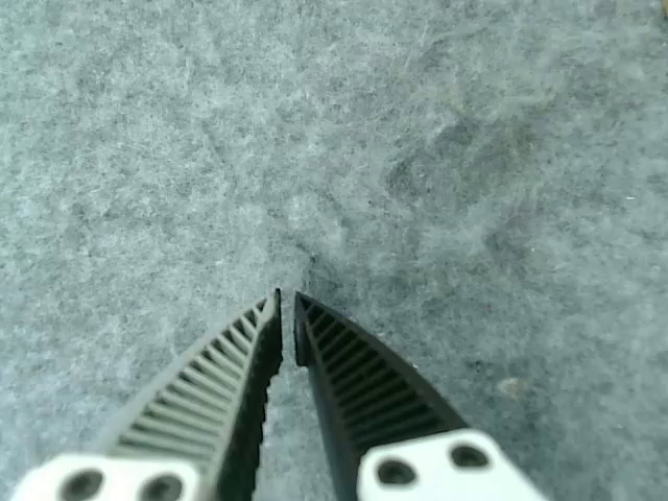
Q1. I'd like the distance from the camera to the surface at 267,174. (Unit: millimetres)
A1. 152

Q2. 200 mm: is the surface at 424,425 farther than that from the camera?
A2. no

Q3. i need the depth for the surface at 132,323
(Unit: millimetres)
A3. 145

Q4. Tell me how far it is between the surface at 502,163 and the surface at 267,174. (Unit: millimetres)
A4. 75

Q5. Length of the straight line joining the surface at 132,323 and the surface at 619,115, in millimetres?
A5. 168

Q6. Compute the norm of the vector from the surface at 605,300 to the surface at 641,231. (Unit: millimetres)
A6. 24

